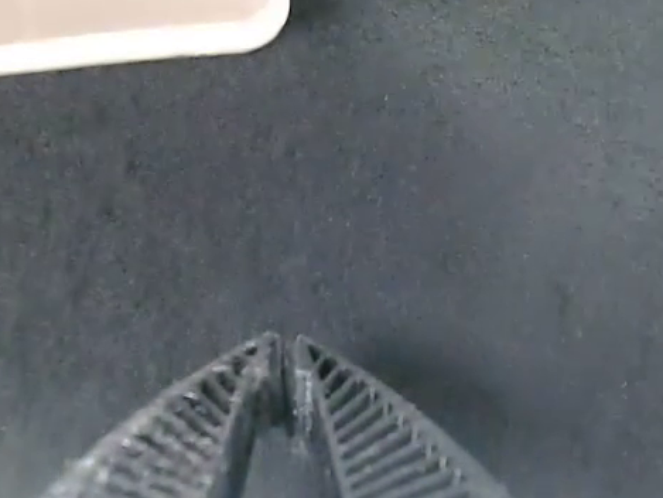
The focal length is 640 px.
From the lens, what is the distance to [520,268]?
0.169 meters

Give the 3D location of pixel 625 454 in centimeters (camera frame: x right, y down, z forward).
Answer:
(7.1, 5.0, 15.7)

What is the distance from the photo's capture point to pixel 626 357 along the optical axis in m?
0.165

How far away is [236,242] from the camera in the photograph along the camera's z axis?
16.1cm

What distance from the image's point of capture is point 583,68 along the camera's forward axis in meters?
0.191

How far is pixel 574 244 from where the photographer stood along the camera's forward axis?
173 millimetres

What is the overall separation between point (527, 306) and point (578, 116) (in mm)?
60

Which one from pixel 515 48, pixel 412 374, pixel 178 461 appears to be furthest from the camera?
pixel 515 48

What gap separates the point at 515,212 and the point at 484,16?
0.063 metres

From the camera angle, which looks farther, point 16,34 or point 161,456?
point 16,34

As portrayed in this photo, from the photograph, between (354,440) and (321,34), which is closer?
(354,440)

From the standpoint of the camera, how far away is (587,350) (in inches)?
6.47

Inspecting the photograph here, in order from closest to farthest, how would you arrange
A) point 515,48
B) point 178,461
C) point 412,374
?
point 178,461
point 412,374
point 515,48

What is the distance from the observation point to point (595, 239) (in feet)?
0.571

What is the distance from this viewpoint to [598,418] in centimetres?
15.9

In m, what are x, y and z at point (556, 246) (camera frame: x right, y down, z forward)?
(0.060, -0.001, 0.172)

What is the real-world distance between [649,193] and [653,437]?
0.216 ft

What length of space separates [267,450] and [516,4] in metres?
0.148

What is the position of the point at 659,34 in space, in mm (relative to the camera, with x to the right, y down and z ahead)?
(100, -66, 198)

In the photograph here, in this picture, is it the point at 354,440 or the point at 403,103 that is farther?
the point at 403,103

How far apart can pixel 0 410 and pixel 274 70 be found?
4.30 inches

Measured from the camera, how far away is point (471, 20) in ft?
0.628

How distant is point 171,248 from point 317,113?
54 mm
